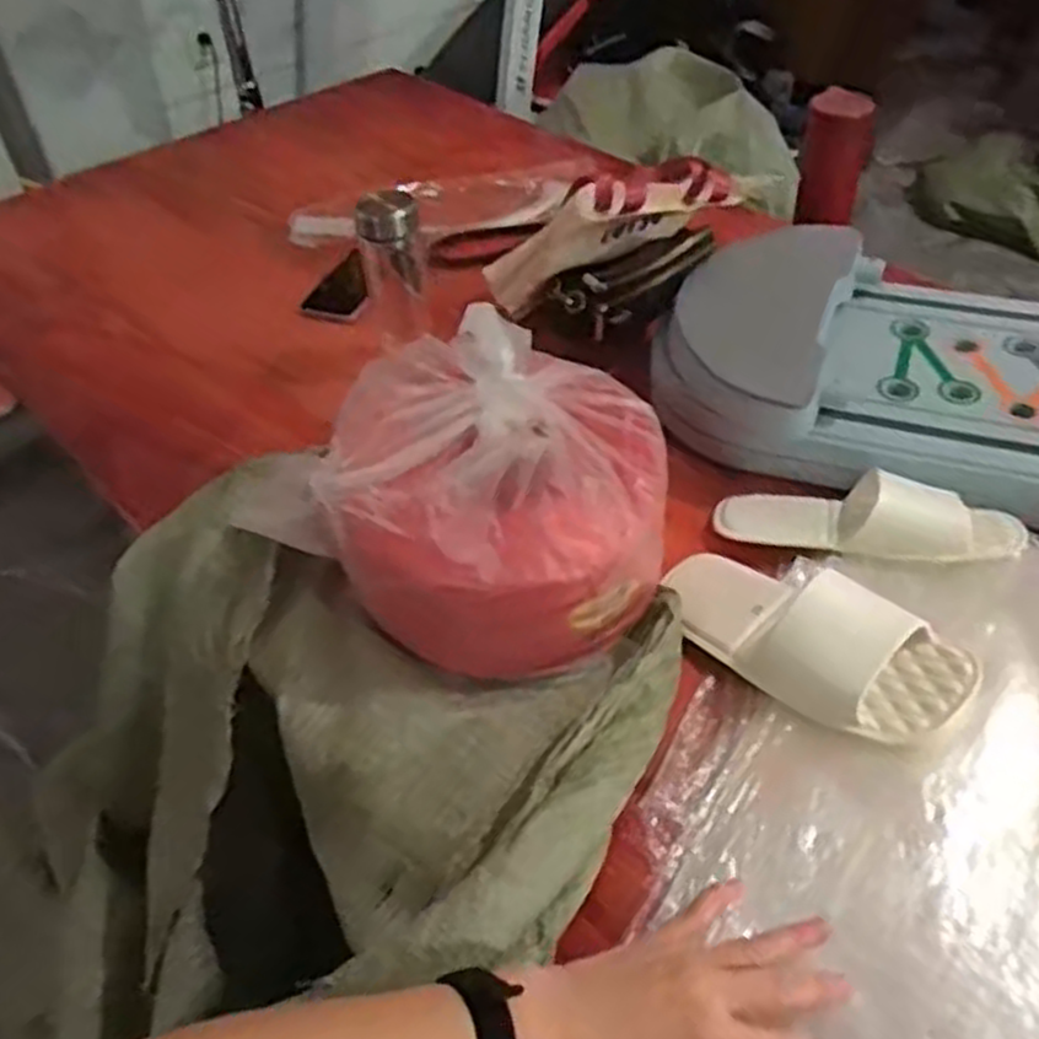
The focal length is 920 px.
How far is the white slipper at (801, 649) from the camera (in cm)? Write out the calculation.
Edges: (679, 563), (956, 717)
Actual size across the view ≈ 24.3 cm
Size in pixels = √((956 − 679)² + (717 − 563)²) = 317 px
Depth = focal length × actual size / size in pixels = 920 × 24.3 / 317 = 70.5 cm
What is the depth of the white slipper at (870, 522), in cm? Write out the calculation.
Edges: (715, 506), (1027, 542)
Actual size across the view ≈ 27.5 cm
Size in pixels = √((1027 − 715)² + (542 − 506)²) = 314 px
Depth = focal length × actual size / size in pixels = 920 × 27.5 / 314 = 80.6 cm
